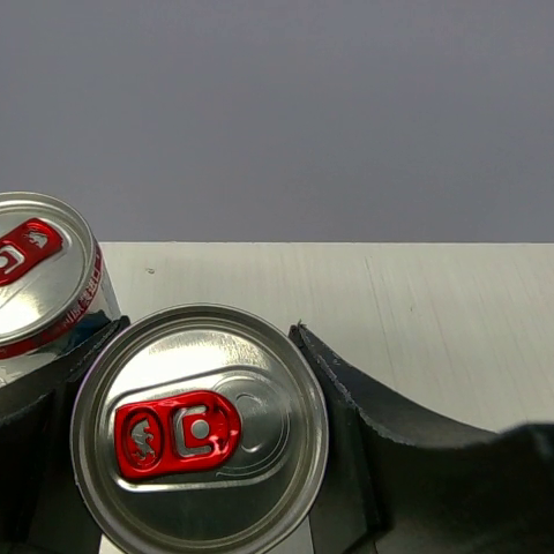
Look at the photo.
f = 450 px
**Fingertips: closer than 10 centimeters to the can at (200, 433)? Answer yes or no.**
Yes.

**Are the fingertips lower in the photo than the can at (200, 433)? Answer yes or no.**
No.

